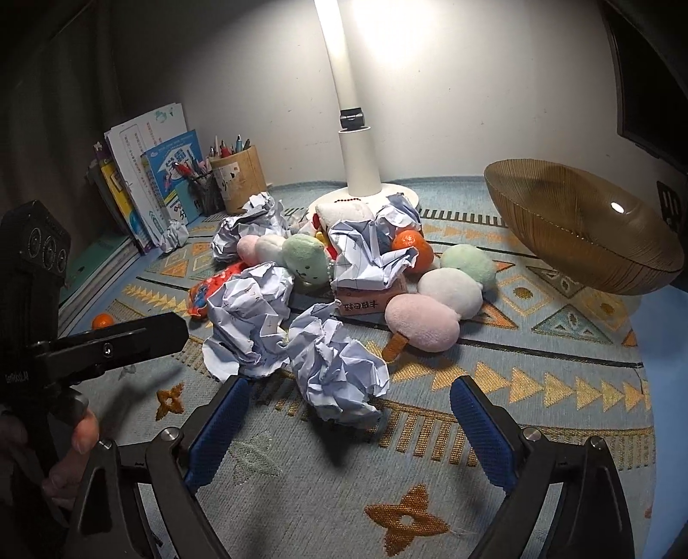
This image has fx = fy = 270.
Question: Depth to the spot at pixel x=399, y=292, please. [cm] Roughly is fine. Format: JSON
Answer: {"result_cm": 20}

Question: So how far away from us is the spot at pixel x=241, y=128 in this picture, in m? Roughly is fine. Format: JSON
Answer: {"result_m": 0.42}

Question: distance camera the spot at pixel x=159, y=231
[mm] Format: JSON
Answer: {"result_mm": 470}

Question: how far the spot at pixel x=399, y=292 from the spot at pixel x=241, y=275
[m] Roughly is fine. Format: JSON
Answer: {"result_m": 0.13}

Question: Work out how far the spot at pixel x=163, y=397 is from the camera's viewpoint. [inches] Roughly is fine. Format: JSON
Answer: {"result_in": 7}

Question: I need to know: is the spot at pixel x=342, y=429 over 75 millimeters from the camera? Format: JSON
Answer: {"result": true}

